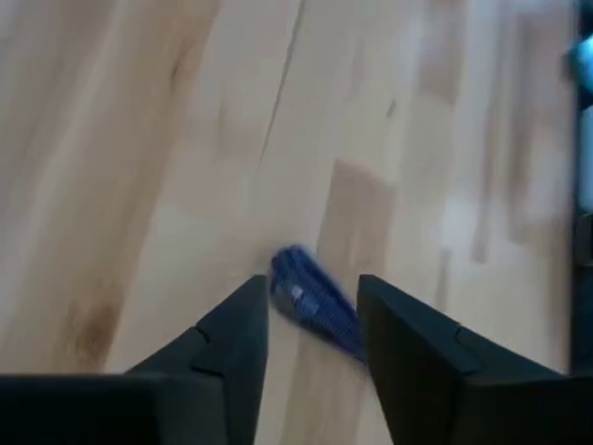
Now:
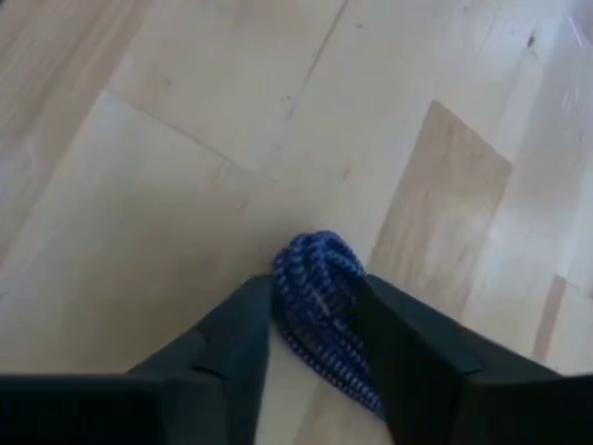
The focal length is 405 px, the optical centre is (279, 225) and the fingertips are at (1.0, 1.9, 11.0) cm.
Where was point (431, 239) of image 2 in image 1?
[353, 238]
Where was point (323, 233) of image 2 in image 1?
[294, 246]
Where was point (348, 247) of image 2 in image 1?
[302, 251]
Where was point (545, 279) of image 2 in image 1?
[434, 251]
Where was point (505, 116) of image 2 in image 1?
[384, 159]
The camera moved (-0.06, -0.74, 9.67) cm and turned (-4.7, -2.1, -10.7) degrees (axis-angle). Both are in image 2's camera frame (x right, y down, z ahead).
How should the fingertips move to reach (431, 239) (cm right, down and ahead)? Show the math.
In image 1: (353, 238)
Lens distortion: small
Without the rotation = (353, 238) rotated by (4.7, 2.1, 10.7) degrees = (368, 220)
Disparity in x = 368 - 431 = -63 px
Pixels from centre = 368 - 279 = 89 px
Depth = (focal length * move right - pixels from centre * move ahead) / disparity = (405 * (-0.06) - 89 * 9.67) / (-63) = (-24.3 - 860.63) / (-63) = -884.93 / (-63) = 14.0 cm
Right of the camera = (x - centre x) * depth / focal length = (431 - 279) * 14.0 / 405 = 5.3 cm
Down from the camera = (y - centre y) * depth / focal length = (239 - 225) * 14.0 / 405 = 0.5 cm
Offset = (right, down, depth) - fingertips = (5.3, 0.5, 14.0) - (1.0, 1.9, 11.0) = (4.3, -1.4, 3.0) cm
Between the fingers? no
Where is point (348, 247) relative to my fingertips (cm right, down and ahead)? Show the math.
In image 1: (302, 251)
Lens distortion: small
Without the rotation = (302, 251) rotated by (4.7, 2.1, 10.7) degrees = (315, 223)
Disparity in x = 315 - 348 = -33 px
Pixels from centre = 315 - 279 = 36 px
Depth = (focal length * move right - pixels from centre * move ahead) / disparity = (405 * (-0.06) - 36 * 9.67) / (-33) = (-24.3 - 348.12) / (-33) = -372.42 / (-33) = 11.3 cm
Right of the camera = (x - centre x) * depth / focal length = (348 - 279) * 11.3 / 405 = 1.9 cm
Down from the camera = (y - centre y) * depth / focal length = (247 - 225) * 11.3 / 405 = 0.6 cm
Offset = (right, down, depth) - fingertips = (1.9, 0.6, 11.3) - (1.0, 1.9, 11.0) = (0.9, -1.3, 0.3) cm
Between the fingers? maybe
